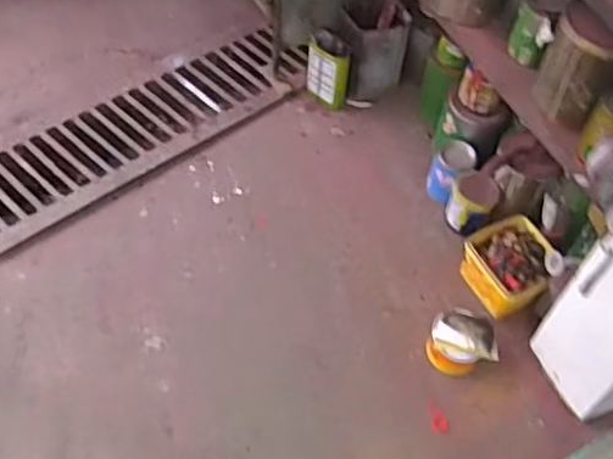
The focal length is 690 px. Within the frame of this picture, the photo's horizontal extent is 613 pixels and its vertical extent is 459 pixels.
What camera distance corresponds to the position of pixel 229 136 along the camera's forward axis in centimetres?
199.9

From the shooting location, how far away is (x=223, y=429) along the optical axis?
144.3cm

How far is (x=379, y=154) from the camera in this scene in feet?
6.655

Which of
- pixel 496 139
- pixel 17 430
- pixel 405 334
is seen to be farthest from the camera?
pixel 496 139

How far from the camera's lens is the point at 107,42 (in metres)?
2.246

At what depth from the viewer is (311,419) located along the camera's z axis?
148.0cm

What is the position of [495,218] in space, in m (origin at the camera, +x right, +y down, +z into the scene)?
(0.499, -0.029, 1.806)

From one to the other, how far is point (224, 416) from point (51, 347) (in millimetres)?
404

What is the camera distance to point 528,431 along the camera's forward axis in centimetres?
148.0

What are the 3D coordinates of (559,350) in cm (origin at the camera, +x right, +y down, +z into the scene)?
(56.9, 26.8, 148.4)

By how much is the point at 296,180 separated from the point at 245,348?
54.7 cm

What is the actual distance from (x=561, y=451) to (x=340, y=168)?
0.963 m

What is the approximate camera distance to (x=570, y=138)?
1.476m

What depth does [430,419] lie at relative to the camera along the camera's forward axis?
1494mm

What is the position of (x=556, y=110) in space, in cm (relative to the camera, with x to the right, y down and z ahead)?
(53.6, -25.5, 147.8)

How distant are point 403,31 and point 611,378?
112.0cm

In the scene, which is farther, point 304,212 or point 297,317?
point 304,212

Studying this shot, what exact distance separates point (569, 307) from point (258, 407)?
0.696 meters

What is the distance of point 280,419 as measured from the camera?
1467mm

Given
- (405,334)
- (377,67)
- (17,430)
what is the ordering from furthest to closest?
(377,67)
(405,334)
(17,430)

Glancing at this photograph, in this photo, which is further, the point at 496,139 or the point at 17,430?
the point at 496,139

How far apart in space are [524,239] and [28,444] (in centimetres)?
119.1

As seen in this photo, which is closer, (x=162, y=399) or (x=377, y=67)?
(x=162, y=399)
